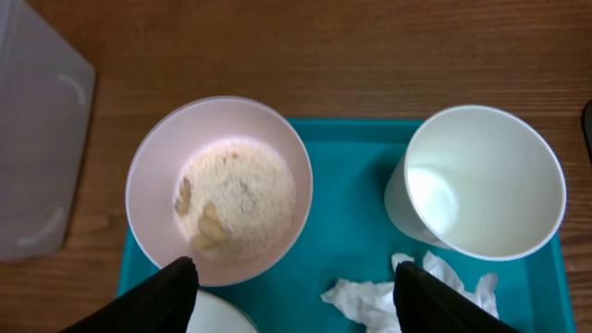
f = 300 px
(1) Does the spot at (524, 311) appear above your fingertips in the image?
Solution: No.
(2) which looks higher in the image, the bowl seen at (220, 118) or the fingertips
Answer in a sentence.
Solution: The bowl seen at (220, 118) is higher in the image.
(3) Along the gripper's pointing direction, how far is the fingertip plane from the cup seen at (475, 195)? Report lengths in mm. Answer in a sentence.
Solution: The cup seen at (475, 195) is 100 mm ahead.
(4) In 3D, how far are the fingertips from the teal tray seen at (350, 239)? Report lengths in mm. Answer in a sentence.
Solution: The teal tray is 134 mm away.
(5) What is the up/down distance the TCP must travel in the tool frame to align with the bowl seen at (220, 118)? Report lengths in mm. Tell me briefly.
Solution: Approximately 10 mm up.
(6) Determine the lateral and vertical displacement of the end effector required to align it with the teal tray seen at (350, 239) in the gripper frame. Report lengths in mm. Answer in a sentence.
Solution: Move 40 mm right and 73 mm down.
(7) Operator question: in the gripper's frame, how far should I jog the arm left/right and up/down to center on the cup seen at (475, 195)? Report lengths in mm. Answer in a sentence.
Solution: Shift 119 mm right and 32 mm down.
